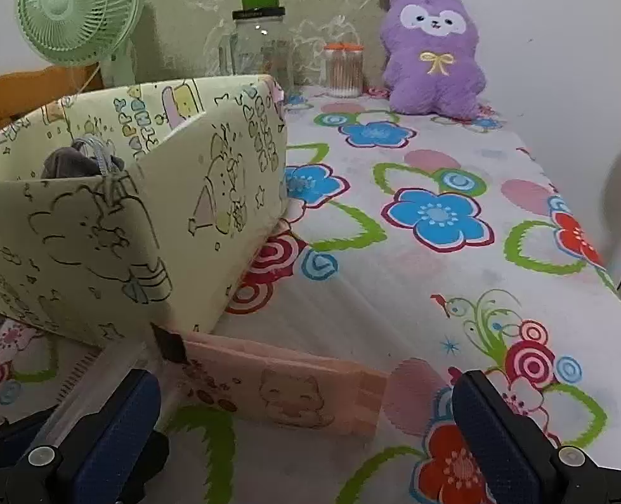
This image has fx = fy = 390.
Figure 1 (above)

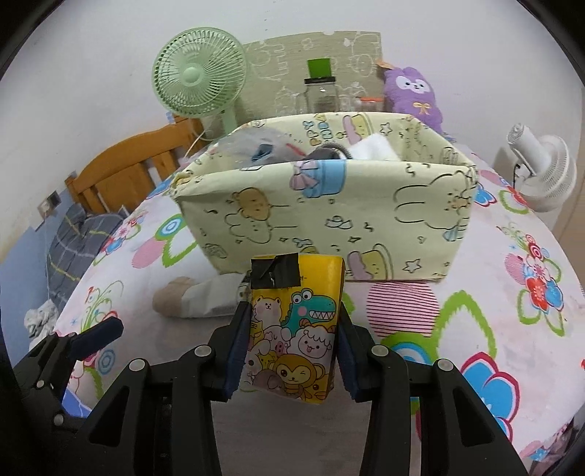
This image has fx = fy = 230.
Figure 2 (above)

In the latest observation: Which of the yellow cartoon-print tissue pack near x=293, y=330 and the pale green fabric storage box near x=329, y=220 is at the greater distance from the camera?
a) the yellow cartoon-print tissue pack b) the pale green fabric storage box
b)
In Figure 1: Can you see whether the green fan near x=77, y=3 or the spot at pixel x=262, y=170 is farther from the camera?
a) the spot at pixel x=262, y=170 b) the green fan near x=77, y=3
b)
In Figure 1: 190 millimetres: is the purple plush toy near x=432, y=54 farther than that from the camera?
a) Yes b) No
a)
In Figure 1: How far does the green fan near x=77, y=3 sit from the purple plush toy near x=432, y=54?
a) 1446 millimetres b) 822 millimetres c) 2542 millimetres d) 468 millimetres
d)
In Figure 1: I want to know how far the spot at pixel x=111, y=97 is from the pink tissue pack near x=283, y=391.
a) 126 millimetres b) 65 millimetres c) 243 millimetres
c)
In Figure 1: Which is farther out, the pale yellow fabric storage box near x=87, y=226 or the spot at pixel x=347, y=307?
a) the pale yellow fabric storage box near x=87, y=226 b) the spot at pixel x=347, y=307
b)
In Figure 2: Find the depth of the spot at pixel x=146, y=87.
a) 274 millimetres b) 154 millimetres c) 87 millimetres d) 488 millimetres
d)
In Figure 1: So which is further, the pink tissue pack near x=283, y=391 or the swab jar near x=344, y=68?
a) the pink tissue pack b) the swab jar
b)
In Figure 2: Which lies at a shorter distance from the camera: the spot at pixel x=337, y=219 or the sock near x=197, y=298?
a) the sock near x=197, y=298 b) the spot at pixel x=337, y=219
b)
